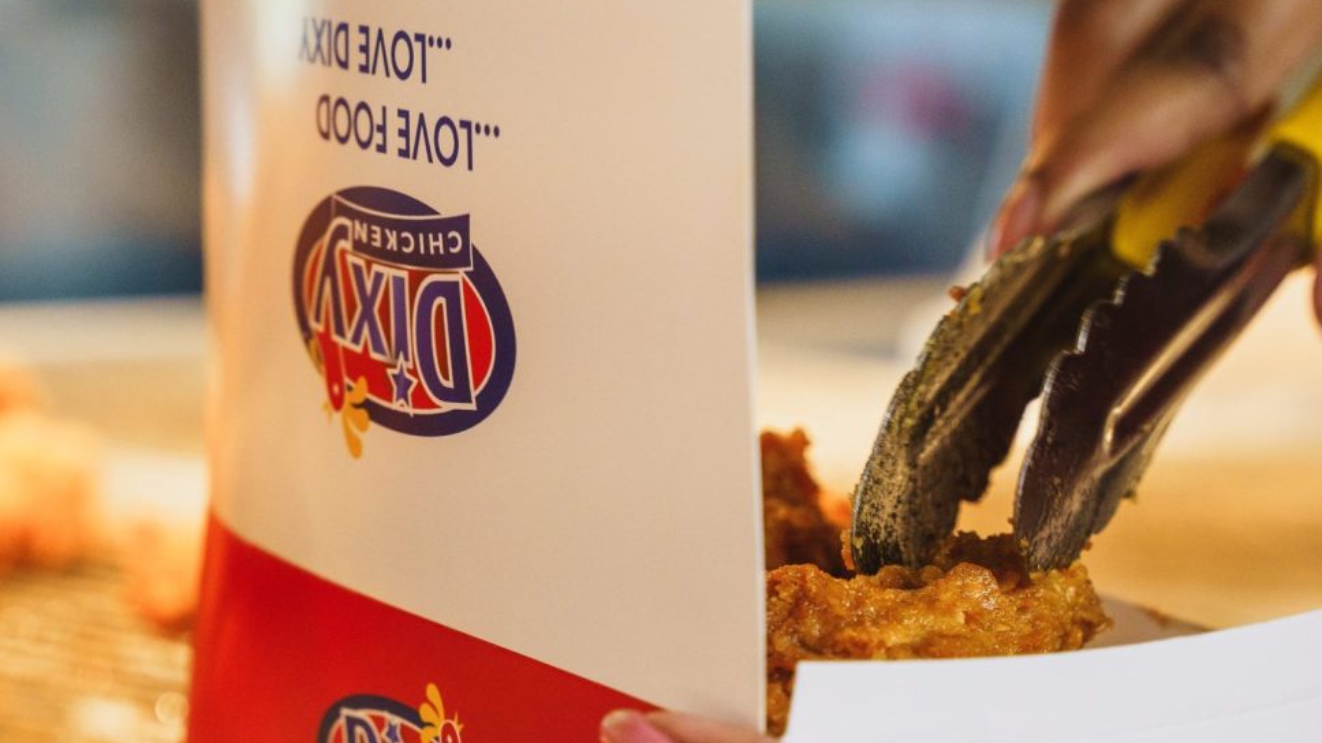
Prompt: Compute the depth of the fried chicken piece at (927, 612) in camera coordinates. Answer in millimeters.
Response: 382 mm.

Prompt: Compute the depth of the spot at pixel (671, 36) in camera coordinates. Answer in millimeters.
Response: 346 mm.

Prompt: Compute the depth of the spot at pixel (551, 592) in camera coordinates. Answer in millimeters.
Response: 379 mm.

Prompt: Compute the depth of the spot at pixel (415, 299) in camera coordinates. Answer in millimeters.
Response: 391 mm.

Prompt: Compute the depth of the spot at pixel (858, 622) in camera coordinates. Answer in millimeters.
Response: 380 mm.

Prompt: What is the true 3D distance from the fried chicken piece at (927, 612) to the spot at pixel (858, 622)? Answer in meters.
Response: 0.011 m.

